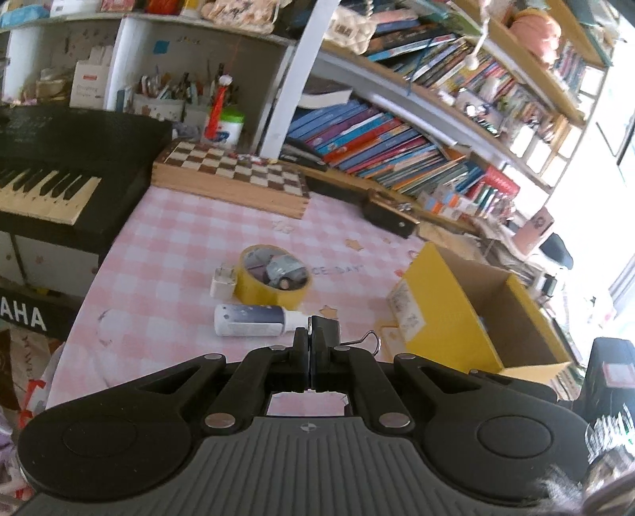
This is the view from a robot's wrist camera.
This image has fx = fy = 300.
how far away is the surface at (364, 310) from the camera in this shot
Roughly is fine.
About 41 centimetres.
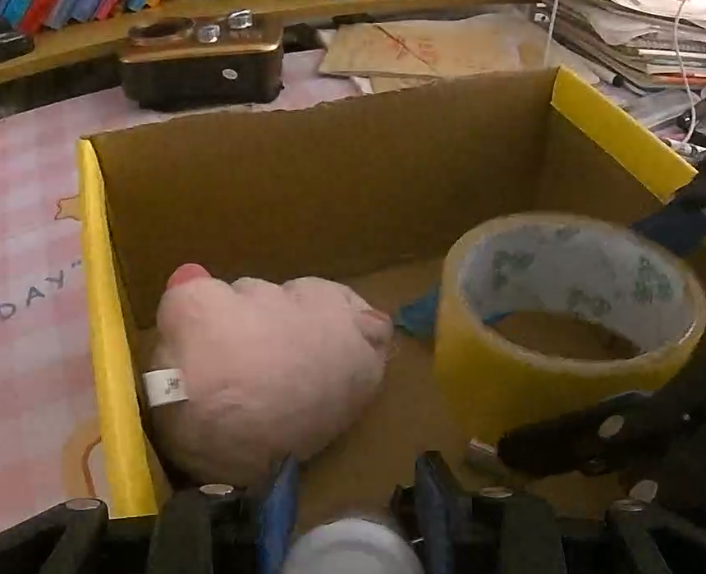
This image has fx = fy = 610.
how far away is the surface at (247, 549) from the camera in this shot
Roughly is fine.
About 9 centimetres.
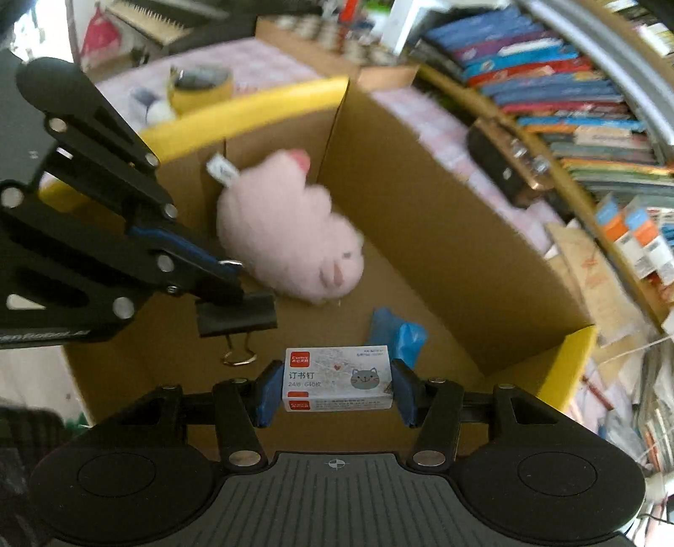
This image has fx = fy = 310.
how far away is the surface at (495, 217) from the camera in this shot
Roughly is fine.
About 16 centimetres.
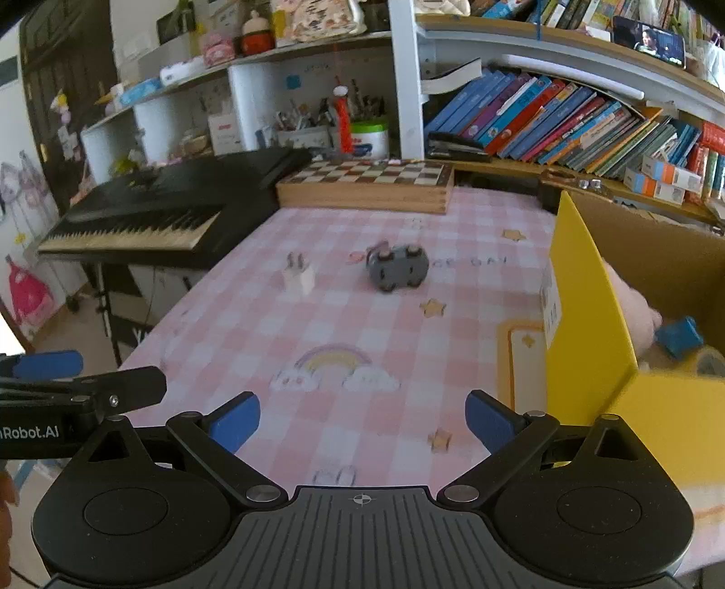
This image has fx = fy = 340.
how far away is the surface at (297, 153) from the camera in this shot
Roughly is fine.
About 63 centimetres.
